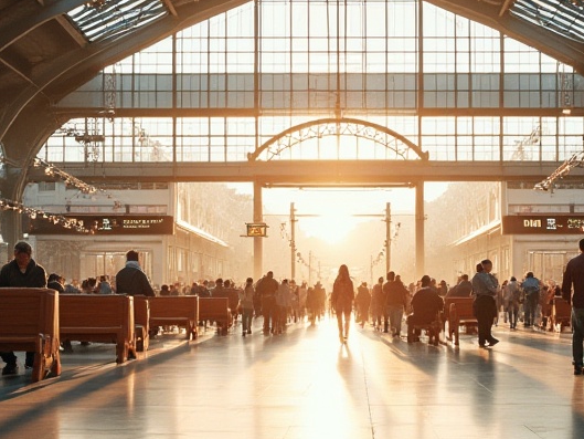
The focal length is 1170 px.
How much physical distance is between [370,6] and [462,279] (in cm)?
2236

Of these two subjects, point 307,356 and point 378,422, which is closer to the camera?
point 378,422

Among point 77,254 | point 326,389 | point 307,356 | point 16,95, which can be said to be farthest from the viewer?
point 77,254

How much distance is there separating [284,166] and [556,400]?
35.5 meters

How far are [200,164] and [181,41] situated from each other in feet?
15.8

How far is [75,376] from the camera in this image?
1235cm

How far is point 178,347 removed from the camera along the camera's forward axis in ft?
65.6

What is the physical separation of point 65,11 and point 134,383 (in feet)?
78.9

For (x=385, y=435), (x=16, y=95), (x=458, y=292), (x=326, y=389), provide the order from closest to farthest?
(x=385, y=435)
(x=326, y=389)
(x=458, y=292)
(x=16, y=95)

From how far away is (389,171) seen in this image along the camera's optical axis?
4514cm

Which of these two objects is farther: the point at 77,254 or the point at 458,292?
the point at 77,254

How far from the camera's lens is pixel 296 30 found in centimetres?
4527

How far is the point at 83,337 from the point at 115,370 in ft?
5.85

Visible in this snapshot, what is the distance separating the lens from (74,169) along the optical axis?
45750mm

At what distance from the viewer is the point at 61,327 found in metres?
14.6

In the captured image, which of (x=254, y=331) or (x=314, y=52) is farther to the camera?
(x=314, y=52)

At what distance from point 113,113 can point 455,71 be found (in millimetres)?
13268

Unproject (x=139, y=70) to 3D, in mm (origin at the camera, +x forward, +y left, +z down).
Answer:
(45171, 5869, -5757)

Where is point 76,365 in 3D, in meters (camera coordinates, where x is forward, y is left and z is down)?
(14.31, 2.60, 1.76)

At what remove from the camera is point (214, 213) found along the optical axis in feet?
256

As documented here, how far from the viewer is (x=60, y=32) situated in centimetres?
3891

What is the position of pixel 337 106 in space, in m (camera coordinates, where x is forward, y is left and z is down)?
(44.21, -1.72, -4.28)

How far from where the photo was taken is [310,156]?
149ft
